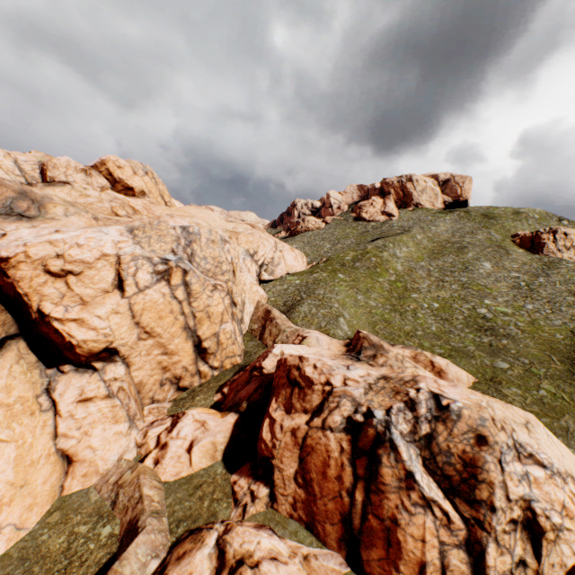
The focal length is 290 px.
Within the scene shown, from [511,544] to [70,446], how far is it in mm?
23463

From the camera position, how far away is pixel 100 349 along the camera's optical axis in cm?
1980

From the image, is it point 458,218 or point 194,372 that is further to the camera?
point 458,218

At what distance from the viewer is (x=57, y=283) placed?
63.6ft

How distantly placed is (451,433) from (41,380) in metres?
25.2

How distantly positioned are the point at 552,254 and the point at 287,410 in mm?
63886

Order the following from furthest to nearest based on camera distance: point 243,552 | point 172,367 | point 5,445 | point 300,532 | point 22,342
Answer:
point 172,367, point 22,342, point 5,445, point 300,532, point 243,552

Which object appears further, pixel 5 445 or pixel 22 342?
pixel 22 342

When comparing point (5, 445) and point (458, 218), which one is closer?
point (5, 445)

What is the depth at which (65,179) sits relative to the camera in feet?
122

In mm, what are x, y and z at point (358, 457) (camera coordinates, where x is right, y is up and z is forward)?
(3578, -8638, 14586)

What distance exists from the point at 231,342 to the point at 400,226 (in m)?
63.0

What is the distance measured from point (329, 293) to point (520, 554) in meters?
31.0

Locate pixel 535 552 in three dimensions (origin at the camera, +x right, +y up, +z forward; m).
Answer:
(10.21, -10.91, 11.86)

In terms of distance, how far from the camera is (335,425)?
52.0ft

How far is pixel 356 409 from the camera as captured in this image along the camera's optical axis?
16.2 m

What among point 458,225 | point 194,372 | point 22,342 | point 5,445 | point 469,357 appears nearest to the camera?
point 5,445

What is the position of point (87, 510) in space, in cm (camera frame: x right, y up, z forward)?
(-1095, -1223, 1575)

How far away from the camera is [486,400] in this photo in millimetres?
16359

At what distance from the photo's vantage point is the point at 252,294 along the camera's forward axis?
127 ft

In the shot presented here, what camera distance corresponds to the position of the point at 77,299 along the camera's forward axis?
1992cm

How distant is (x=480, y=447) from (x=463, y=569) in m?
4.70

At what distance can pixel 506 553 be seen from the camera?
11.5 metres
